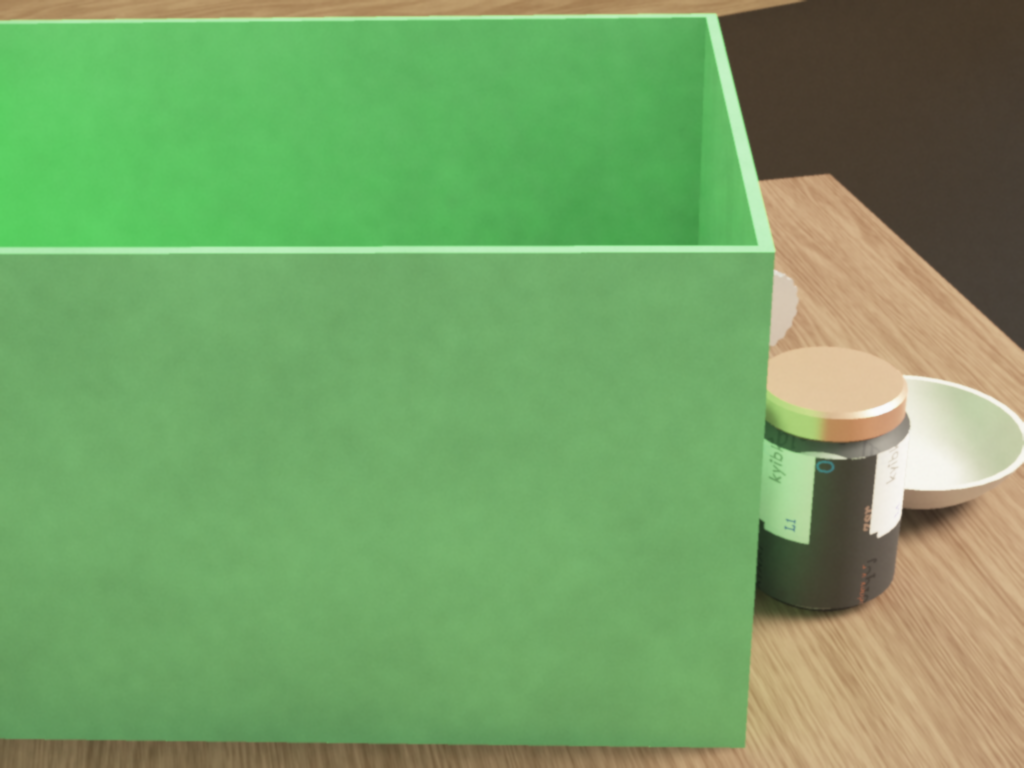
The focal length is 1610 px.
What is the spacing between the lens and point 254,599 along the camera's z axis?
24.91 inches

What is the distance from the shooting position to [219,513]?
2.015ft

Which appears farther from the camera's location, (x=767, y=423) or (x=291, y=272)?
(x=767, y=423)

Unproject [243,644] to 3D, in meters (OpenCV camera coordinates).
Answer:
(-0.107, 0.104, 0.643)

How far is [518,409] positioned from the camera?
587mm

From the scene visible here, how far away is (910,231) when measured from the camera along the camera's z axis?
10.857 ft

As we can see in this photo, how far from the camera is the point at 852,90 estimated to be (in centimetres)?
412.0

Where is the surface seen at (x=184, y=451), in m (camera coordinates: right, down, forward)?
(-0.122, 0.025, 0.602)

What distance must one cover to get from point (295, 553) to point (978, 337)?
519mm

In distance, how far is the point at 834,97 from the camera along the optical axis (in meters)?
4.074

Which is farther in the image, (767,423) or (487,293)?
(767,423)

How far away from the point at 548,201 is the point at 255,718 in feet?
1.097

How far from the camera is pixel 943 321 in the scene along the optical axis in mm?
998

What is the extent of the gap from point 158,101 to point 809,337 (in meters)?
0.409

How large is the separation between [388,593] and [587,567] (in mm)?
79

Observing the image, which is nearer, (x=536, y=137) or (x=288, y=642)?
(x=288, y=642)

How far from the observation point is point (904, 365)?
94.8 centimetres
